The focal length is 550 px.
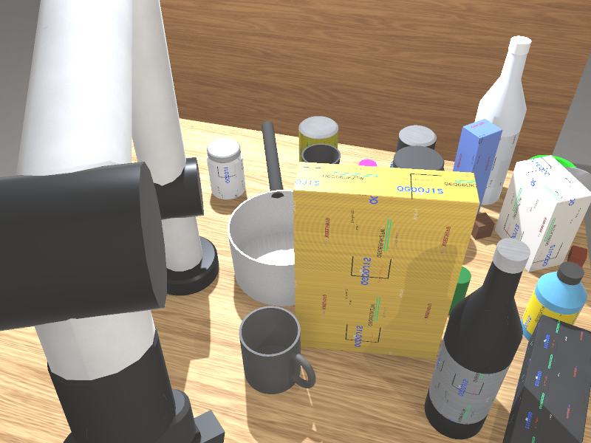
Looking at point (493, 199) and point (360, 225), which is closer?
point (360, 225)

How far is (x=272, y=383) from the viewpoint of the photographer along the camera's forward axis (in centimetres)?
71.7

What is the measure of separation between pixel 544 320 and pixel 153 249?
0.611 meters

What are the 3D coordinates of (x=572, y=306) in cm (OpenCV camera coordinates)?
(36.5, 11.2, 72.1)

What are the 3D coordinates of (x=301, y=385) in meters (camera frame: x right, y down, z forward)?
(0.007, 0.214, 0.716)

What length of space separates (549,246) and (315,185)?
0.463 metres

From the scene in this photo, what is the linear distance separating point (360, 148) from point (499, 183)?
0.296 metres

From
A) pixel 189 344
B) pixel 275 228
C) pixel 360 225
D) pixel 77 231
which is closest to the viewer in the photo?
pixel 77 231

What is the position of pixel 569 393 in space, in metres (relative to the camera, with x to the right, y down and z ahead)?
(0.328, 0.207, 0.656)

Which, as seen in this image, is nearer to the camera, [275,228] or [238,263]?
[238,263]

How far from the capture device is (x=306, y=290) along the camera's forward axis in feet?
2.307

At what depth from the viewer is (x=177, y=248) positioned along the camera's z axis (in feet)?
2.688

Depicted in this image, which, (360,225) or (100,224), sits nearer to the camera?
(100,224)

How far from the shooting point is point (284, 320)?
740 mm

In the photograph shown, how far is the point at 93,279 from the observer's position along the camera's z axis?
0.898ft

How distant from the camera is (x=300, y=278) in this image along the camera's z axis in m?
0.689

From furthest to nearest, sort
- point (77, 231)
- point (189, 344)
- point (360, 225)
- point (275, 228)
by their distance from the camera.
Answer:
point (275, 228) > point (189, 344) > point (360, 225) > point (77, 231)

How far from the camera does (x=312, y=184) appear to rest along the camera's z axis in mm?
601

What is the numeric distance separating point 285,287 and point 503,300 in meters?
0.354

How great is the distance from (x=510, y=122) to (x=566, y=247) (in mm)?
220

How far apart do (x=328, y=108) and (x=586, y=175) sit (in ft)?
2.431

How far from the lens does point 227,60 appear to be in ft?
4.909

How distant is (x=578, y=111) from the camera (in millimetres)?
2477
